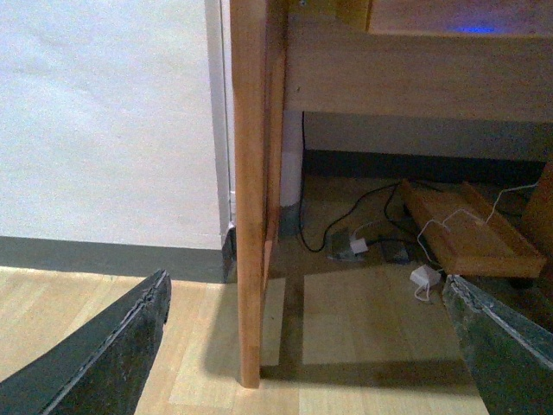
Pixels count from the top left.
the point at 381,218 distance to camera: 1.268 metres
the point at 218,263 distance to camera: 0.854 metres
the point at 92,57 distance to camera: 0.635 metres
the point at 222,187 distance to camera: 0.781 metres
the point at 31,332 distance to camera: 0.774 metres
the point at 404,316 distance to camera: 0.855 metres
